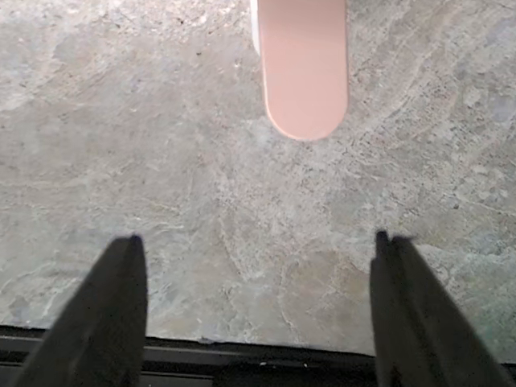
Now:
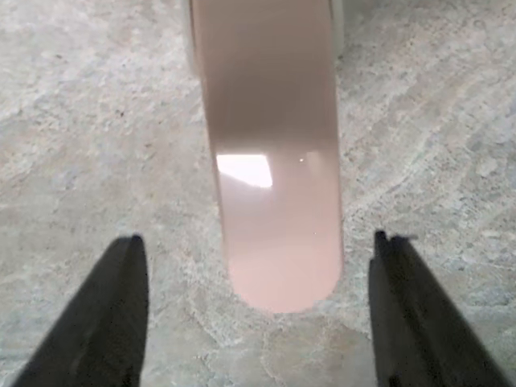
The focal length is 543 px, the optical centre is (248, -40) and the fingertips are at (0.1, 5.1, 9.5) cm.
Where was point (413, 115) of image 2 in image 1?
[409, 40]
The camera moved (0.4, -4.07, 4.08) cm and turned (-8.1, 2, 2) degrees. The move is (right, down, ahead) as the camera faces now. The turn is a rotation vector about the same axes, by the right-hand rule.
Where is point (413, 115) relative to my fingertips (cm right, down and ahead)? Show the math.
In image 1: (409, 40)
Lens distortion: small
Corrected for the turn = (409, 40) rotated by (8.1, -2, -2) degrees = (388, -43)
Disparity in y = -43 - 115 = -158 px
Pixels from centre = -43 - (-40) = -3 px
Depth = (focal length * move down - pixels from centre * move ahead) / disparity = (543 * (-4.07) - (-3) * 4.08) / (-158) = (-2210.01 - (-12.24)) / (-158) = -2197.77 / (-158) = 13.9 cm
Right of the camera ≈ 4.2 cm
Down from the camera ≈ 3.7 cm
Offset = (right, down, depth) - fingertips = (4.2, 3.7, 13.9) - (0.1, 5.1, 9.5) = (4.1, -1.4, 4.4) cm
If I closed now, would that point be between the fingertips? no
